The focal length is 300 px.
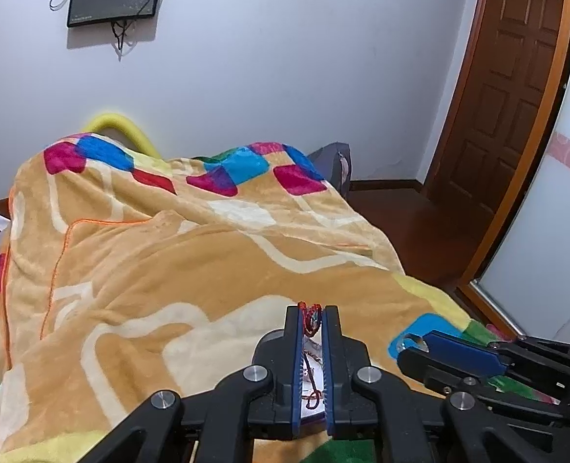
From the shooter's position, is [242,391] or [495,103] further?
[495,103]

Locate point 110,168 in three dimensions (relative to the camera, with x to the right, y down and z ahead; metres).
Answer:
(-0.339, -0.122, 0.501)

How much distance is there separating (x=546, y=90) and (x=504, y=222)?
1.843ft

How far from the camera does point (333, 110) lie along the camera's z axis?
1567 millimetres

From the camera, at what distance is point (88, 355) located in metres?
0.219

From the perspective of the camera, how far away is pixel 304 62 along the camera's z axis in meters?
1.337

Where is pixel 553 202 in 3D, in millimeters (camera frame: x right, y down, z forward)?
(976, -118, 770)

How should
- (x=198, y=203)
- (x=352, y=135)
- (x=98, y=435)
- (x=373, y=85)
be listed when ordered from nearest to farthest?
1. (x=98, y=435)
2. (x=198, y=203)
3. (x=373, y=85)
4. (x=352, y=135)

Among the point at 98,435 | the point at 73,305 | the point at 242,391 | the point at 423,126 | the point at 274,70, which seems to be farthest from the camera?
the point at 423,126

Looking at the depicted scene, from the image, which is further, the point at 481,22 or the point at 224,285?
the point at 481,22

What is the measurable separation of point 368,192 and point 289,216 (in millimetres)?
1499

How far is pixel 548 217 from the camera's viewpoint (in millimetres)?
797

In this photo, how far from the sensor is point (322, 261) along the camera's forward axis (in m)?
0.394

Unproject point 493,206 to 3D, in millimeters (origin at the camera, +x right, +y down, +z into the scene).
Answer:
(1287, -168, 1539)

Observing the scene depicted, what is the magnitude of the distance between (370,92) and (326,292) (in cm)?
158.5

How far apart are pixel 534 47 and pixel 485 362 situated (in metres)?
1.966

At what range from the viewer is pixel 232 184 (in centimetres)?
72.0

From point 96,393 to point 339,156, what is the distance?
144.1 cm

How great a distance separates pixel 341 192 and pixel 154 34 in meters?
1.190

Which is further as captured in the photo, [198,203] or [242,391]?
[198,203]

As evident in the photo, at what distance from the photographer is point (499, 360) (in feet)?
0.419

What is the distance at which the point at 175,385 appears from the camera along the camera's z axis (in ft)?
0.737

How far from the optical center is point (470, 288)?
3.769 ft
